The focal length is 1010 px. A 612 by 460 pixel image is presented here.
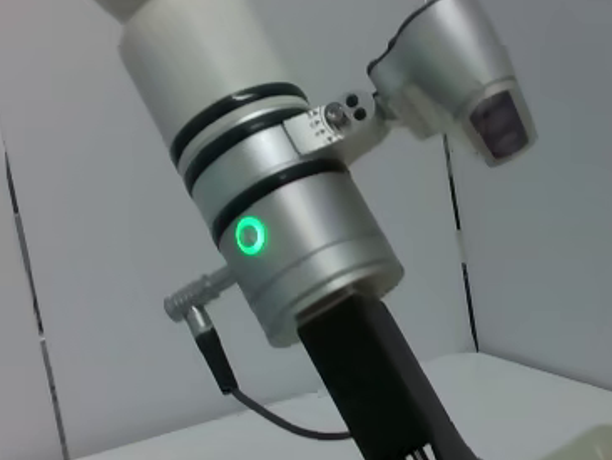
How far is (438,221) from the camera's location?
102.2cm

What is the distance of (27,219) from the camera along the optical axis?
0.896m

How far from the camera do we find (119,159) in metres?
0.916

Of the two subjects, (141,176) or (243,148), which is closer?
(243,148)

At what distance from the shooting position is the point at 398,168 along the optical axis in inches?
39.37

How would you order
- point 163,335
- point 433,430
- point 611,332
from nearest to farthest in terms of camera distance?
point 433,430
point 611,332
point 163,335

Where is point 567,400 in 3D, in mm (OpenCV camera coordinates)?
(216, 141, 825)

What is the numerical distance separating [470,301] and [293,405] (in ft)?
0.716

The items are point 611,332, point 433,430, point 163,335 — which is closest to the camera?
point 433,430

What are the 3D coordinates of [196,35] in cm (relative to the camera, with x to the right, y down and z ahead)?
(-4.4, -7.9, 41.9)

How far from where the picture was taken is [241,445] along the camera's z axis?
0.860 m

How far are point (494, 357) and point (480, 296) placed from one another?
0.202 feet

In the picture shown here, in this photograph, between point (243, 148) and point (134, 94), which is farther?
point (134, 94)

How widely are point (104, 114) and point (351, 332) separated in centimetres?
57.6

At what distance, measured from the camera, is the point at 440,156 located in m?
1.012

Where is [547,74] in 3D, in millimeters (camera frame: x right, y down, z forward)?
(197, -127, 816)

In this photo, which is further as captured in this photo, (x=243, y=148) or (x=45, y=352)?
(x=45, y=352)

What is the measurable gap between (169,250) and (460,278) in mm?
301

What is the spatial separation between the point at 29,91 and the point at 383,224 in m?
0.351

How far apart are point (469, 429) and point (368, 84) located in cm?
35.3

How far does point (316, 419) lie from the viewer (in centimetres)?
90.1

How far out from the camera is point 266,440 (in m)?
0.864

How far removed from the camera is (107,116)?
2.980 ft
